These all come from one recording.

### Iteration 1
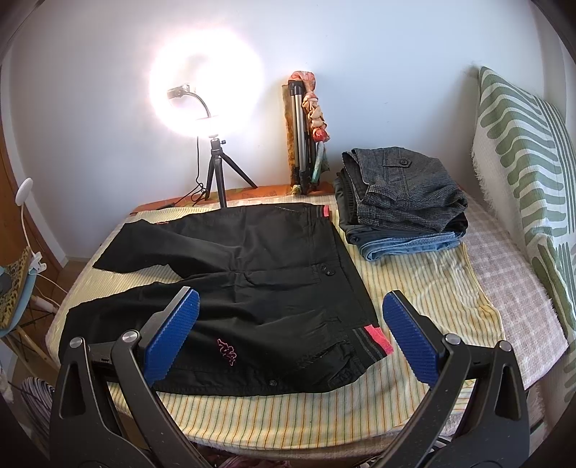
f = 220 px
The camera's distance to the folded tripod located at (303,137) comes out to 0.468 metres.
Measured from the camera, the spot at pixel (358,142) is 0.534 metres away.
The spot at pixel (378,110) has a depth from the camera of 0.476 metres.
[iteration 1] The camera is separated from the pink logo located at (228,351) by 0.218 metres.

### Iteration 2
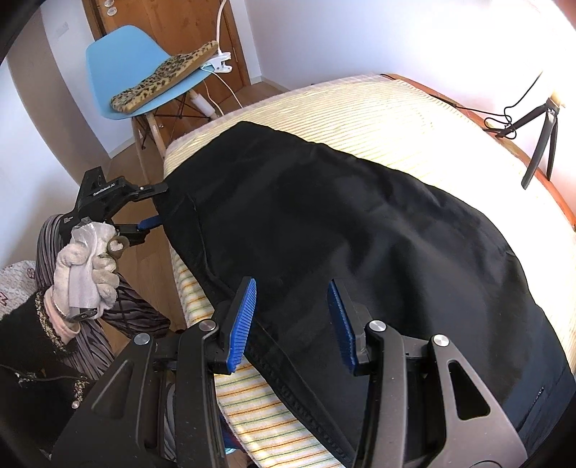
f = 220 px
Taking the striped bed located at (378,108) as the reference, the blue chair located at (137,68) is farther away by 0.245 metres.

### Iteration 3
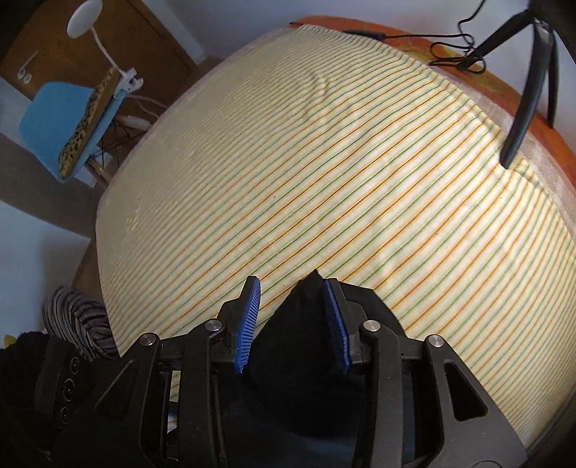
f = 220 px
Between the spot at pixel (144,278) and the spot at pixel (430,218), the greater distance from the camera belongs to the spot at pixel (144,278).
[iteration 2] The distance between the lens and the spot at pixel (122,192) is 0.189 metres.
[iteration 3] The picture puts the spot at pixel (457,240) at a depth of 0.121 metres.

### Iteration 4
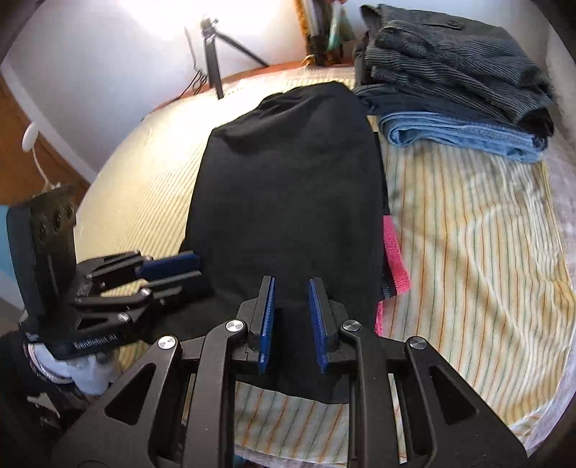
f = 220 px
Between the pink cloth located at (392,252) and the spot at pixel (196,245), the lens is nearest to the pink cloth located at (392,252).
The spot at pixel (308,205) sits 0.155 metres from the camera.
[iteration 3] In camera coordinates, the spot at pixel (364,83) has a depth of 0.191 metres.
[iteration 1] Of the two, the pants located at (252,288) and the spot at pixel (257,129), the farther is the spot at pixel (257,129).
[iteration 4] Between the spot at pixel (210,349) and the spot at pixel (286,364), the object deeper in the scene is the spot at pixel (286,364).
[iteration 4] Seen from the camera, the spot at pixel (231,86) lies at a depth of 0.407 metres.
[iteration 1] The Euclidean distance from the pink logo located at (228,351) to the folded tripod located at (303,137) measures 0.436 metres.
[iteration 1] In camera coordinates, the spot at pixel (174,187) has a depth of 0.649 metres.
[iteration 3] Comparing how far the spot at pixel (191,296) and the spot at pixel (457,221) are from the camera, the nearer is the spot at pixel (457,221).
